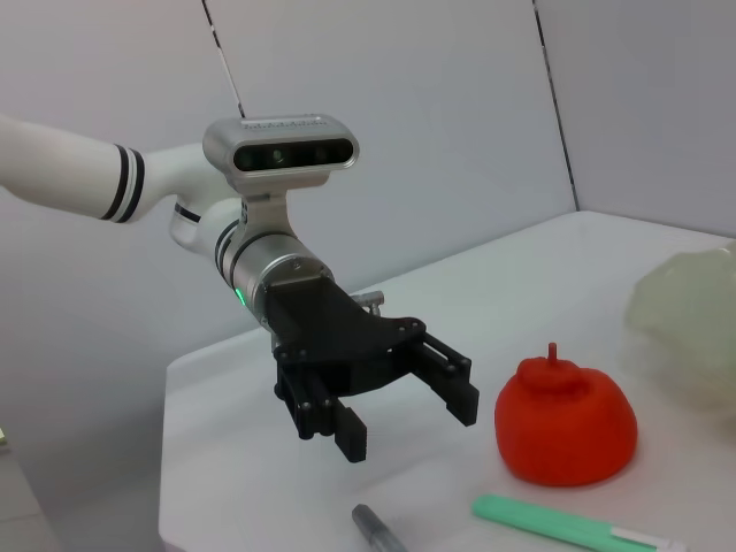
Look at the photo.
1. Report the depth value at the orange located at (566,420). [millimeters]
403 millimeters
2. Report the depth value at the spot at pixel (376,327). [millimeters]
412 millimeters
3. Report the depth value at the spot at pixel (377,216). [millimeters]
937 millimeters
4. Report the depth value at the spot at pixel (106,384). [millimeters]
881 millimeters
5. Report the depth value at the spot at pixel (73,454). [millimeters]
889 millimeters
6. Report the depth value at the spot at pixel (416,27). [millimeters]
898 millimeters
